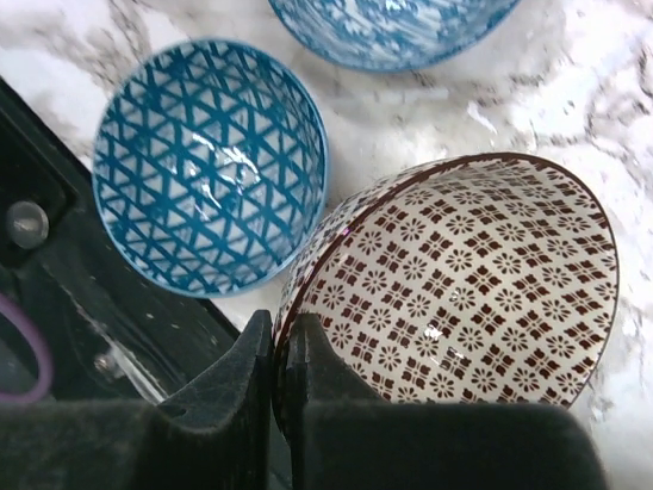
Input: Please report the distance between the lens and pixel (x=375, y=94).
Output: 253 mm.
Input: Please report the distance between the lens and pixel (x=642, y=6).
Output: 228 mm.
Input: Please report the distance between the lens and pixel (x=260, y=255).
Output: 239 mm.
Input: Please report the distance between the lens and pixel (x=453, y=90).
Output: 246 mm.
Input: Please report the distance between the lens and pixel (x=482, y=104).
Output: 244 mm.
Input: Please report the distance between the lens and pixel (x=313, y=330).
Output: 121 mm.
